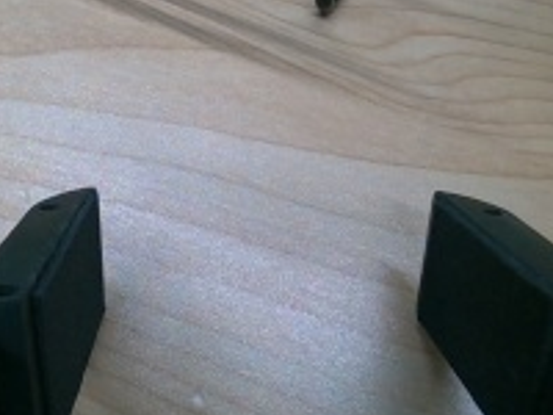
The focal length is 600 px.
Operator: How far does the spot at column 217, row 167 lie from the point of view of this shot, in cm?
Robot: 12.2 centimeters.
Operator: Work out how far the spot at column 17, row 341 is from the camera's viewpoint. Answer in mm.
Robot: The camera is 63 millimeters from the spot at column 17, row 341.
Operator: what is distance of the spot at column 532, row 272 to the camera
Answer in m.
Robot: 0.075 meters from the camera.
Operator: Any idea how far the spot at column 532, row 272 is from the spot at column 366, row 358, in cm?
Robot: About 3.9 centimeters.
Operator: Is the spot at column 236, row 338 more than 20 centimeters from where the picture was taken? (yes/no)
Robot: no
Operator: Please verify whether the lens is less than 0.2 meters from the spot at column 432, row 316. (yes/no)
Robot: yes
